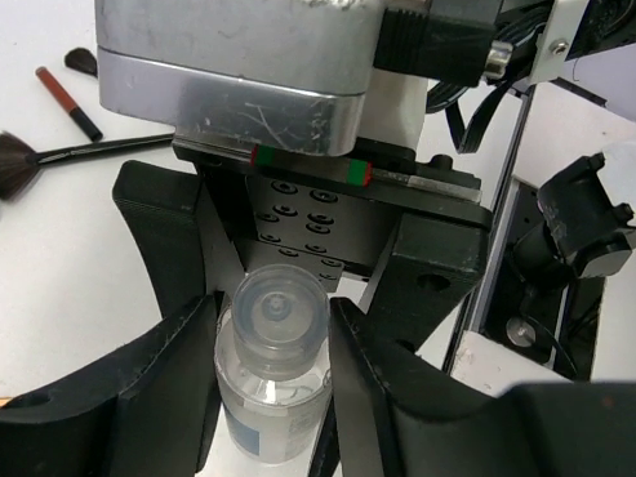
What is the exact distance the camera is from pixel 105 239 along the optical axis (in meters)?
0.433

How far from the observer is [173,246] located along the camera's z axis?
0.128 metres

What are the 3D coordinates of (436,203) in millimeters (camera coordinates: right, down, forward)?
(27, -8, 118)

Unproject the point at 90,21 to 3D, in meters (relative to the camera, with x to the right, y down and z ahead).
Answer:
(-0.252, -0.242, 0.547)

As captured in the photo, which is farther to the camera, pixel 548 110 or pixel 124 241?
pixel 548 110

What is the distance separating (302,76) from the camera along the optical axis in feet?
0.225

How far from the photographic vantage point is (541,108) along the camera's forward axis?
0.648m

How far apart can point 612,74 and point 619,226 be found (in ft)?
1.181

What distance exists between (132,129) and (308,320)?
422 mm

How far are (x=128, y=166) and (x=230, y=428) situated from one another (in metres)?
0.105

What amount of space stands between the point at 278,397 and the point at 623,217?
1.130 feet

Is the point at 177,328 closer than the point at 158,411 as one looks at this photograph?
No

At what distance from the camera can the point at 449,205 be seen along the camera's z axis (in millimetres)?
118

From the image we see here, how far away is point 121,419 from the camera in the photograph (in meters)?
0.068

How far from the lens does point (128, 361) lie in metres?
0.091

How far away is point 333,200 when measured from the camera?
0.410 feet

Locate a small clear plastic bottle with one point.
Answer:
(272,389)
